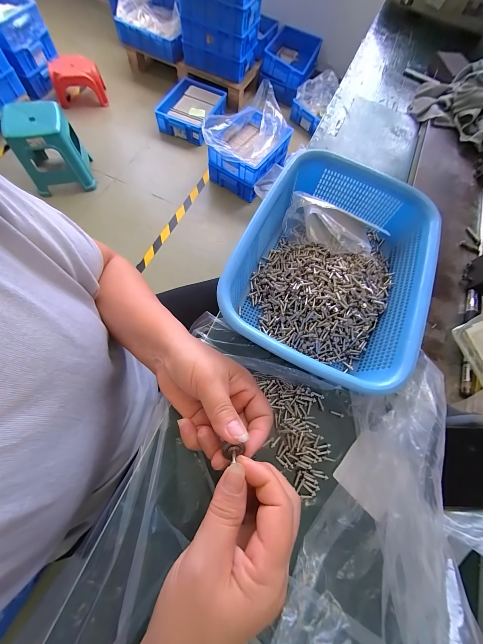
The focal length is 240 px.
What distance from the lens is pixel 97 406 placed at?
0.252 meters

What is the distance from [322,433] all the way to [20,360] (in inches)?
11.17

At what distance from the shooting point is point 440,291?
325 mm

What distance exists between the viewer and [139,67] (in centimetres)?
185.3

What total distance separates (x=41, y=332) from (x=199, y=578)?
7.99 inches

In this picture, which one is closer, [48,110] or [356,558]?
[356,558]

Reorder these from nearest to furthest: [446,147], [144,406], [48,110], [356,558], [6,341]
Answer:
[6,341], [356,558], [144,406], [446,147], [48,110]

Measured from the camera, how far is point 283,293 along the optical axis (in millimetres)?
296

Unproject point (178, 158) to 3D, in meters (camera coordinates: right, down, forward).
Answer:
(-0.412, -1.064, 1.545)

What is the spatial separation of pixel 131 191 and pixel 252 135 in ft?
2.514

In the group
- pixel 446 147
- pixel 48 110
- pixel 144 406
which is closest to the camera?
pixel 144 406

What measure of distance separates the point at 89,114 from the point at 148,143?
0.867m

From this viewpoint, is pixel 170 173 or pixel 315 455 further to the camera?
pixel 170 173

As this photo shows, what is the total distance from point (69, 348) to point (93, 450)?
114mm

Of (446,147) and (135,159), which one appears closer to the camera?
(446,147)

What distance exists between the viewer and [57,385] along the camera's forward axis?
202 millimetres

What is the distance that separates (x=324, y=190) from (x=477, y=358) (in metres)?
0.292

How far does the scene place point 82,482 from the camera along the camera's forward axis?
0.225 metres

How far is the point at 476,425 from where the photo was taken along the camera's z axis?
0.265m

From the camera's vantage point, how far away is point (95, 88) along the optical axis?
1572mm

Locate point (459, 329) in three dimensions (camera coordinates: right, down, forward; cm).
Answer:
(25.7, 0.9, 28.0)

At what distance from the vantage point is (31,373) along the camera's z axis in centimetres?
18.2

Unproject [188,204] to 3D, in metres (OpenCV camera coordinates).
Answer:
(-0.301, -0.671, 1.356)
